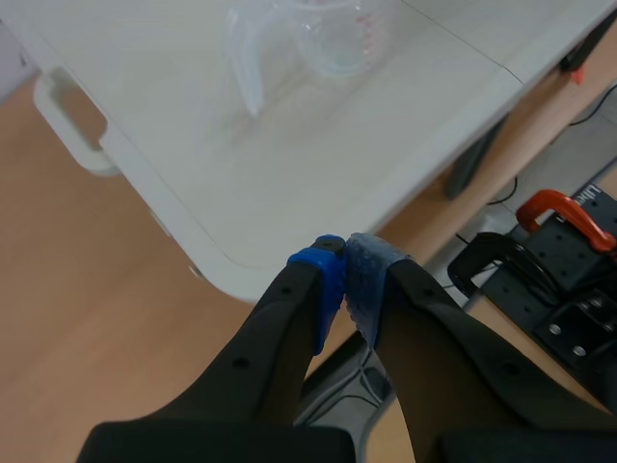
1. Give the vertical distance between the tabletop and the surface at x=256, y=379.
around 19.2 centimetres
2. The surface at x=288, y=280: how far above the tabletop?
around 16.4 centimetres
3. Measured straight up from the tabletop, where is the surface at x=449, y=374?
around 17.7 centimetres
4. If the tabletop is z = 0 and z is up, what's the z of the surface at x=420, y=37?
around 0.0 centimetres
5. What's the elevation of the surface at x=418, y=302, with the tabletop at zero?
around 16.9 centimetres
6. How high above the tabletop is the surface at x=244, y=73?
around 3.8 centimetres
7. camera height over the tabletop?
around 25.9 centimetres
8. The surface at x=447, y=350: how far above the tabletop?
around 17.8 centimetres
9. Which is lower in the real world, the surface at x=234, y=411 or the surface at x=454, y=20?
the surface at x=454, y=20
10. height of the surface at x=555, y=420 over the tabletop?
around 19.5 centimetres
